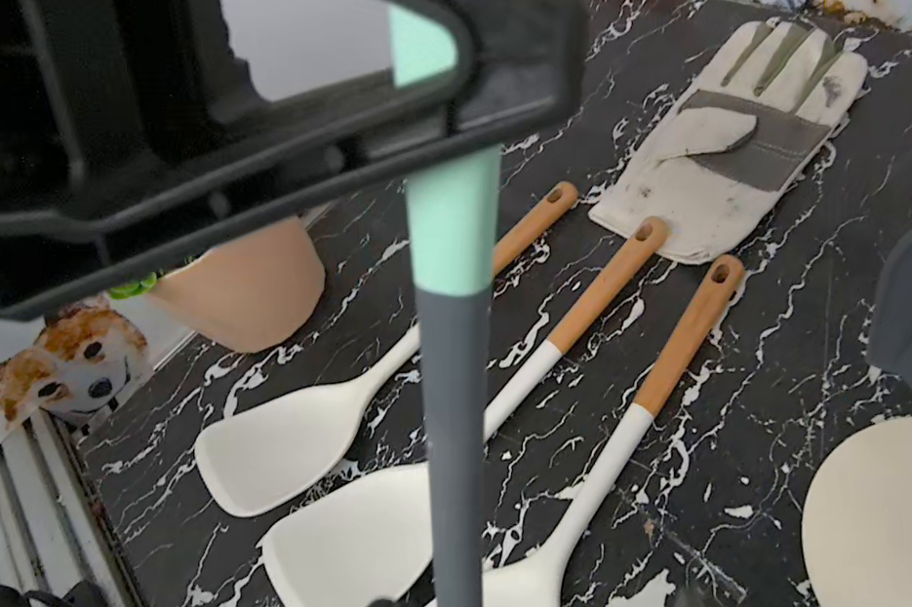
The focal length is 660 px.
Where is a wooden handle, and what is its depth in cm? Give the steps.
Position in the image: (654, 230)
Edges: (554, 346), (663, 221)
Size in pixels = √((663 − 554)² + (346 − 221)²) = 166 px
Real size ≈ 12.2 cm
Depth = focal length × real size ÷ size in pixels = 660 × 12.2 ÷ 166 = 48.5 cm
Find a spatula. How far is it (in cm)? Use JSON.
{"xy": [517, 587], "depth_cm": 37.6}
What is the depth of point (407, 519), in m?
0.42
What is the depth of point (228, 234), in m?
0.08
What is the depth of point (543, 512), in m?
0.41
